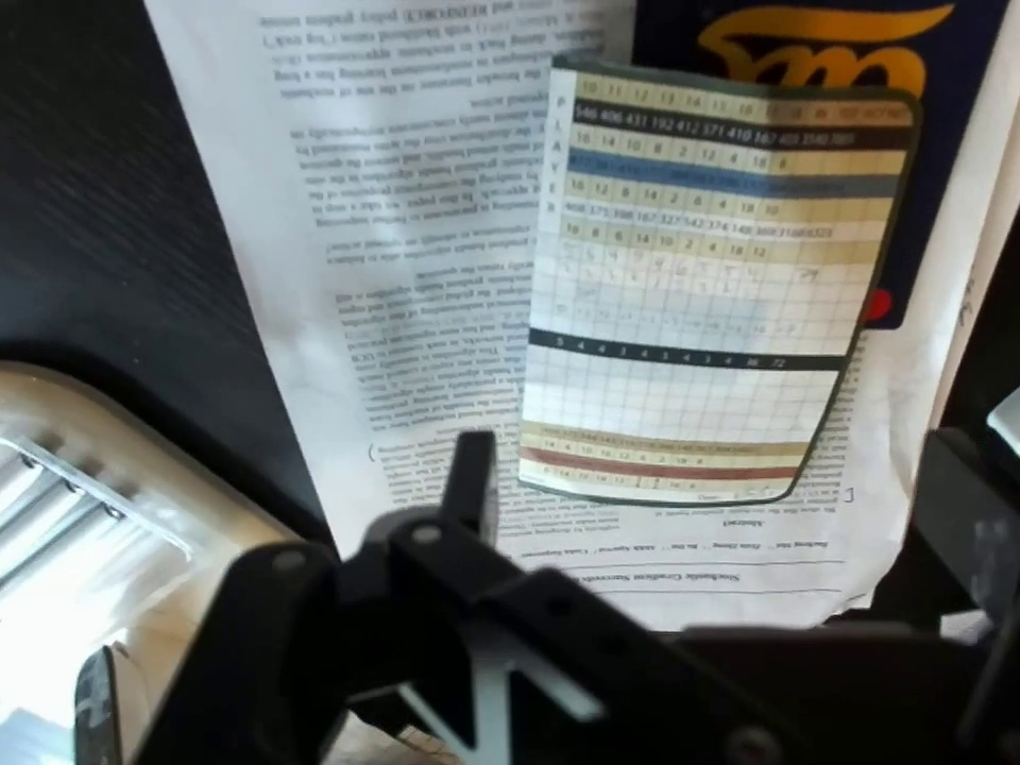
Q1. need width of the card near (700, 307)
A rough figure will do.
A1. 10 centimeters

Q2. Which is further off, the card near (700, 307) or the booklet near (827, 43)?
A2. The card

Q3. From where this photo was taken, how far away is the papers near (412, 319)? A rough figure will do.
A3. 24 centimeters

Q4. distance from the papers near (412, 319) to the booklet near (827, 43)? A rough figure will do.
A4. 14 centimeters

